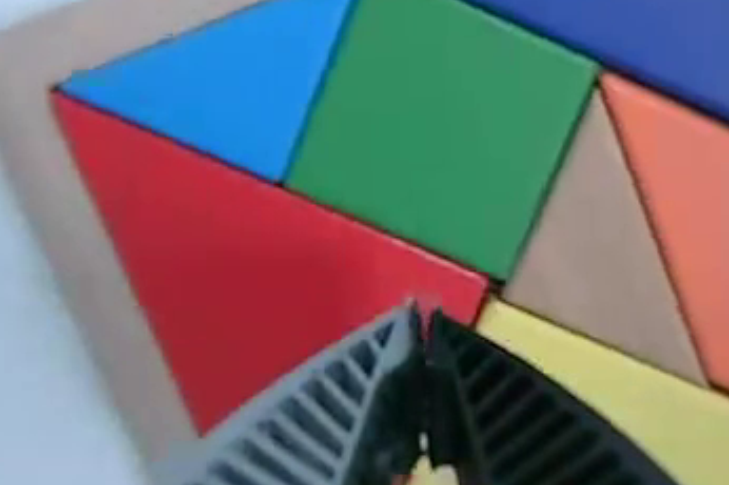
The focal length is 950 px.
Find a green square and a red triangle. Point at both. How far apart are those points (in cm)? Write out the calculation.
Green square: at (445, 112), depth ≈ 13.5 cm
Red triangle: at (249, 277), depth ≈ 13.8 cm
Gap across the image ≈ 3.7 cm
Depth gap = 13.8 − 13.5 = 0.3 cm
Distance = √(gap across the image² + depth gap²) = √(3.7² + 0.3²) = 3.7 cm
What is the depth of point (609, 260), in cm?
13.9
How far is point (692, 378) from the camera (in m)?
0.141
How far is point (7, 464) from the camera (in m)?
0.148
